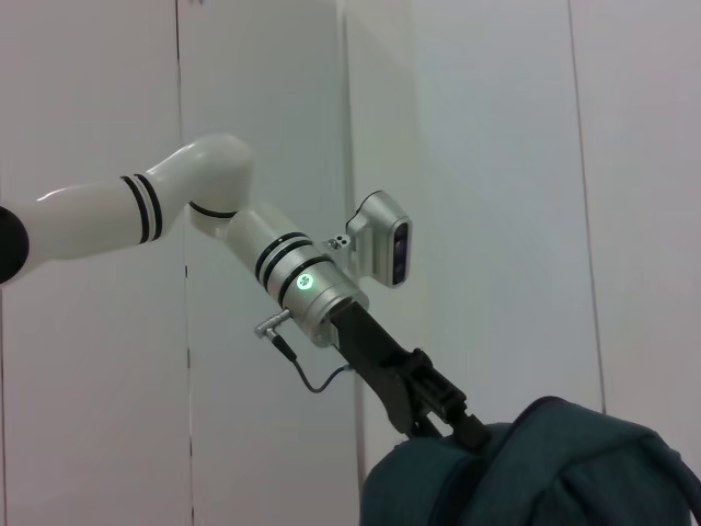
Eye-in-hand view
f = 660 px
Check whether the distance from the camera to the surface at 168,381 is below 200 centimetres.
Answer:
Yes
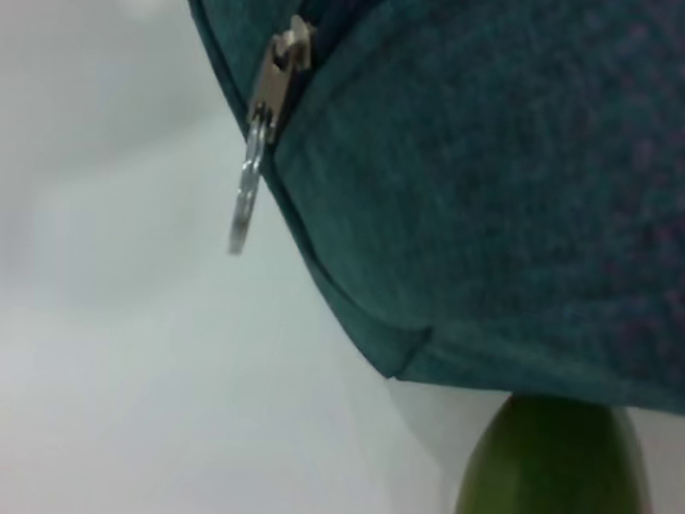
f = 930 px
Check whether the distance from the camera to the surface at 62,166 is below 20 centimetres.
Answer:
No
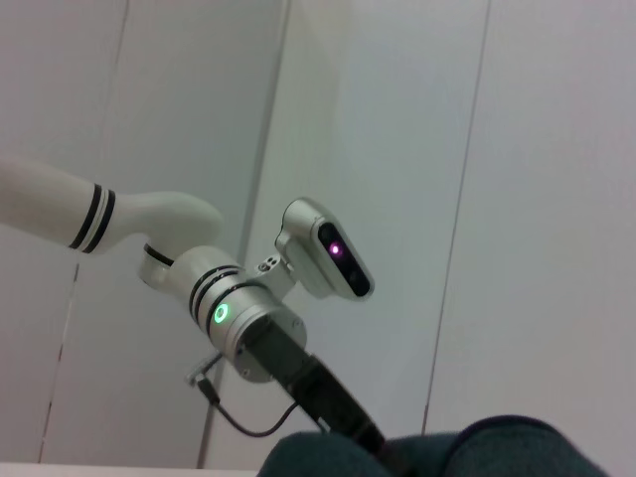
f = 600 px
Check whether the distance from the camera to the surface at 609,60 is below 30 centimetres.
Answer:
No
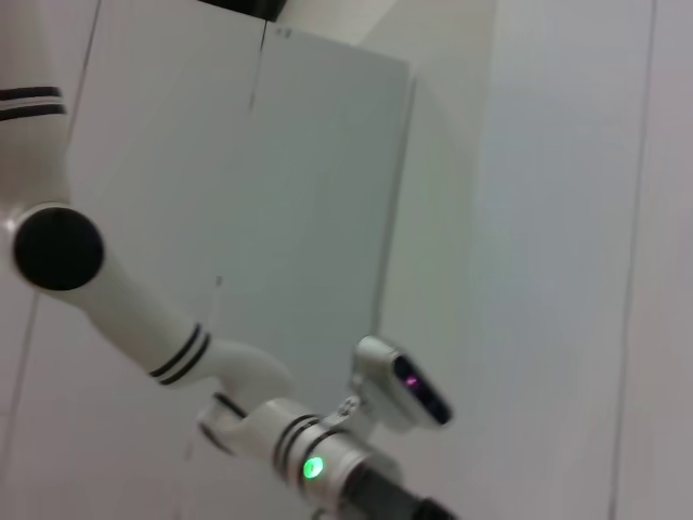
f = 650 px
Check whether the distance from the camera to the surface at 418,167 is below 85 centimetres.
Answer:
No
